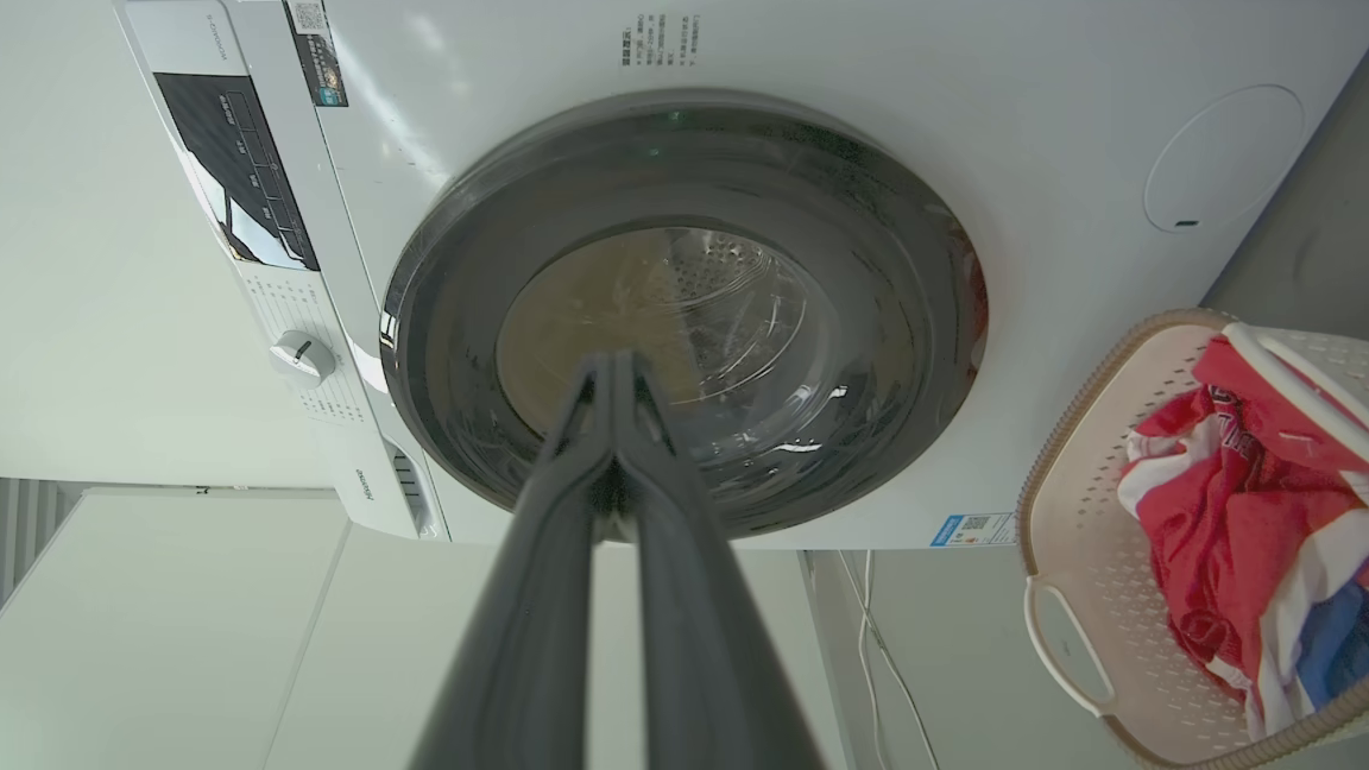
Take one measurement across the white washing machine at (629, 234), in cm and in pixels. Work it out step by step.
Real size ≈ 81.6 cm
Edge pixels: (215, 234), (1244, 234)
Apparent size = 1244 - 215 = 1029 px
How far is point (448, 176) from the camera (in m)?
0.41
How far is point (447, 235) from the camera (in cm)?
39.4
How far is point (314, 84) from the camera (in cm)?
37.8
